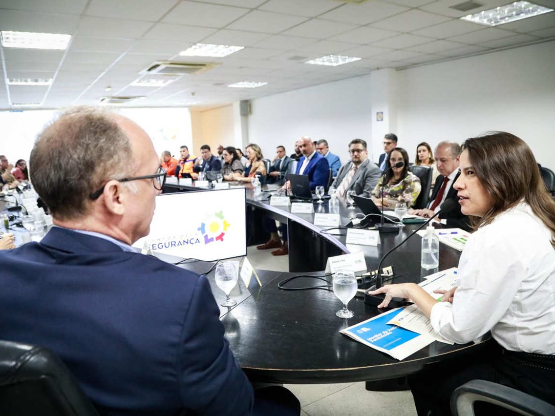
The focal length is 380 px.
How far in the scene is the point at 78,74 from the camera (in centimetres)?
622

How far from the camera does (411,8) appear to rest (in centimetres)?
385

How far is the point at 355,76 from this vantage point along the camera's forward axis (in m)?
8.16

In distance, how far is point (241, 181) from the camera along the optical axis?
18.8 ft

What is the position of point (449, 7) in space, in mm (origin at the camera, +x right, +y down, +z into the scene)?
(1725, -2022, 3883)

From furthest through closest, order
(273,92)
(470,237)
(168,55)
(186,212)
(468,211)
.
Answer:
(273,92), (168,55), (186,212), (468,211), (470,237)

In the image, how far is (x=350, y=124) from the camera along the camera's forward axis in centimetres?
859

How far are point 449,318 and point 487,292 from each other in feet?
0.40

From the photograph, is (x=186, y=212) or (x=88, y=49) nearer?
(x=186, y=212)

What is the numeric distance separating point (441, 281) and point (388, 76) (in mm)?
6643

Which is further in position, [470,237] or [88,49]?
[88,49]

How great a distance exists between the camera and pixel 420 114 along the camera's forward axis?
23.7 ft

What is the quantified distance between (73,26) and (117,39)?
62 centimetres

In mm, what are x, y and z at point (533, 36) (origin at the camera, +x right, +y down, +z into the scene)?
(3422, -2300, 5201)

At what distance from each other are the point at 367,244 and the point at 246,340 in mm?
1156

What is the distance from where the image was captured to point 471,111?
6.43 metres

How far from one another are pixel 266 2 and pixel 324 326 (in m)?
3.24

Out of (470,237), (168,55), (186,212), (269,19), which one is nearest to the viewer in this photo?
(470,237)

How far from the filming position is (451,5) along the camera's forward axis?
151 inches

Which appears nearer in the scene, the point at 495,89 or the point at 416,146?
the point at 495,89

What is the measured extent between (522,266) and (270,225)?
4.09 m

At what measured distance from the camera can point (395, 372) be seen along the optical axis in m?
0.98

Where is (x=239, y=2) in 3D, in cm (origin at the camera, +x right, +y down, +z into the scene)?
(-35, -187, 346)
